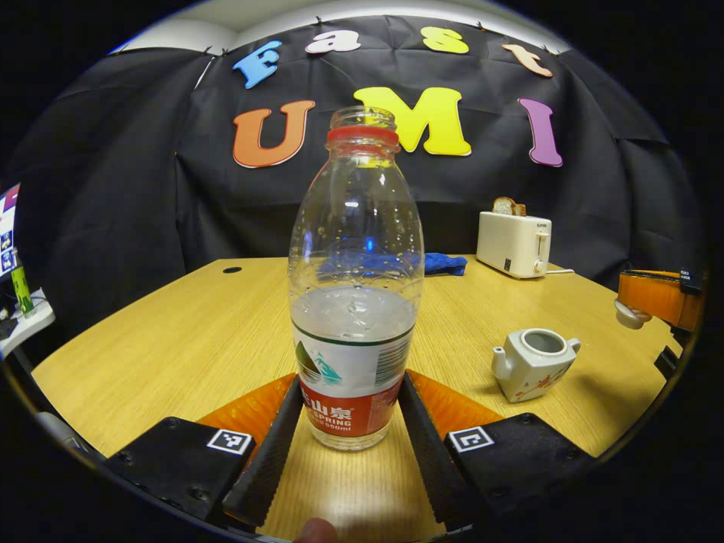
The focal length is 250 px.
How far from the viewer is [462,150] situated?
1.934 ft

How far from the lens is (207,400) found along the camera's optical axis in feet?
0.506

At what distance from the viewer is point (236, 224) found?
0.688 m

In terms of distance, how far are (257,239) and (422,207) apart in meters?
0.505

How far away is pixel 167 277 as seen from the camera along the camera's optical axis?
64.6 centimetres

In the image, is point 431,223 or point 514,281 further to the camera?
point 431,223

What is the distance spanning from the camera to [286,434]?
8.5cm

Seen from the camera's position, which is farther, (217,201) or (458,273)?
(217,201)

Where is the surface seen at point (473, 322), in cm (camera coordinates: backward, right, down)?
(-30.9, 15.7, 8.0)

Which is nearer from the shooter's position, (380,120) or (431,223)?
(380,120)

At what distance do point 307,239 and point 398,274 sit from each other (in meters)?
0.037

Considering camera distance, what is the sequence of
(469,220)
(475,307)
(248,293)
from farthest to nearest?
(469,220) → (248,293) → (475,307)

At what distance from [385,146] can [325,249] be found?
5.3cm

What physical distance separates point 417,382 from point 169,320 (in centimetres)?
37.3

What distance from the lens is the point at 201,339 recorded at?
0.252 metres

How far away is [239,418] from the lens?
0.080m

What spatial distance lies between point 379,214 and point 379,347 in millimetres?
57

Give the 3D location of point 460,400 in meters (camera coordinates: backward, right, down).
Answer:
(-0.097, 0.050, 0.072)

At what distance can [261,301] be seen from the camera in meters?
0.381

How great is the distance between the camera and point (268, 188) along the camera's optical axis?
0.652 meters

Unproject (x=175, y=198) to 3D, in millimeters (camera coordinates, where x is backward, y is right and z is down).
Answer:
(-641, -663, -306)

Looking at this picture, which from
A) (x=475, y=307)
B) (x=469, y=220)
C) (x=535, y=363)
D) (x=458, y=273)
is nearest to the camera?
(x=535, y=363)

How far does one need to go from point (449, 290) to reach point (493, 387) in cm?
26.0
